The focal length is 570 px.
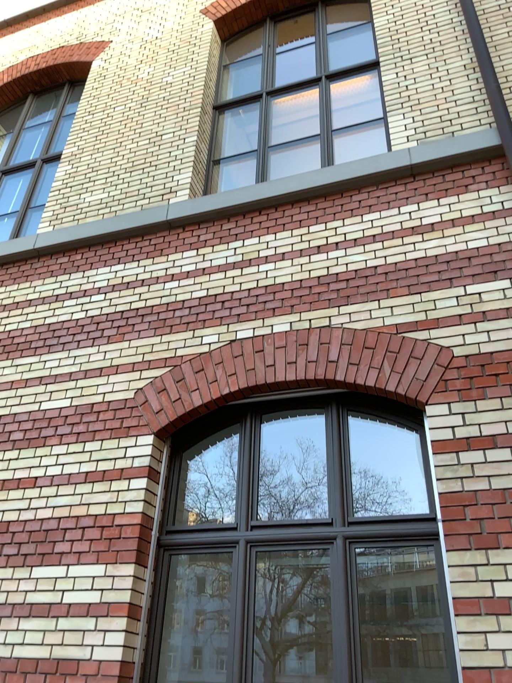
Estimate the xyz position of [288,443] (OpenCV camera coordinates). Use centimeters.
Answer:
(27, 89, 466)

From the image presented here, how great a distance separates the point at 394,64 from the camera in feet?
15.7

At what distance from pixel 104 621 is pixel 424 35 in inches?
198

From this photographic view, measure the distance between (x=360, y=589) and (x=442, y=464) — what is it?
0.80m

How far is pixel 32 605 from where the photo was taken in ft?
10.8

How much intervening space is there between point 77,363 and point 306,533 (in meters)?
2.09

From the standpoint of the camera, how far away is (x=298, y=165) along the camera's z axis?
16.0 feet

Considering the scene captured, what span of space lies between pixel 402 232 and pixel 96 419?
2.45 meters

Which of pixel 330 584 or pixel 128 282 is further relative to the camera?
pixel 128 282

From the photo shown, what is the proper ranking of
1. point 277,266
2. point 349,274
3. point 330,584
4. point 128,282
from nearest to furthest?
point 330,584, point 349,274, point 277,266, point 128,282

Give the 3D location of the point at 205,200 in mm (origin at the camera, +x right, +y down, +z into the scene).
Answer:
(-404, -1094, 4613)

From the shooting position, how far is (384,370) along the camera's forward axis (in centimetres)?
338

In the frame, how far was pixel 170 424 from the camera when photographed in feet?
12.2

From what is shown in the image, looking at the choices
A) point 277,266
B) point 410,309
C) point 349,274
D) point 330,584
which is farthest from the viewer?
point 277,266

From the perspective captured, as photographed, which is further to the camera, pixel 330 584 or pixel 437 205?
pixel 437 205

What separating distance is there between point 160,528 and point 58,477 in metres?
0.78

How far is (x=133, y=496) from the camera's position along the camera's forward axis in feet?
11.3

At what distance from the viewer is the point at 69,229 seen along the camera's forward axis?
4.97 metres

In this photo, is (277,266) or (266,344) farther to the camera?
(277,266)

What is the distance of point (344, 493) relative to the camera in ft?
10.9

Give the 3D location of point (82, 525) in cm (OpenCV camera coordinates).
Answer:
(-105, 116, 345)

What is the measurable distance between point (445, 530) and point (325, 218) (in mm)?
2298

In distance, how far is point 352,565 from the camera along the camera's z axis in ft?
10.1
